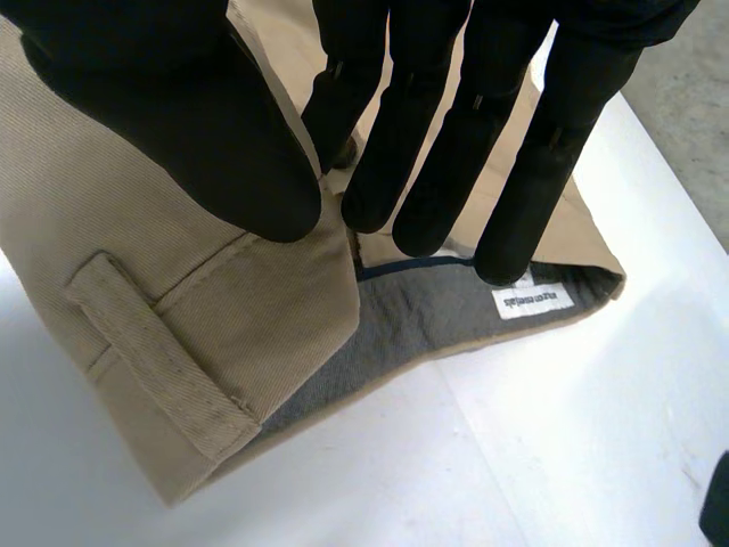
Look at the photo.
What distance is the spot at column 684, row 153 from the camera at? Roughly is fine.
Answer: 0.57 m from the camera.
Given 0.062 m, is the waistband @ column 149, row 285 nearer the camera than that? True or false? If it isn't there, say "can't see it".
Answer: false
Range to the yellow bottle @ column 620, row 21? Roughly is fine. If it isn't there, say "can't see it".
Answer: can't see it
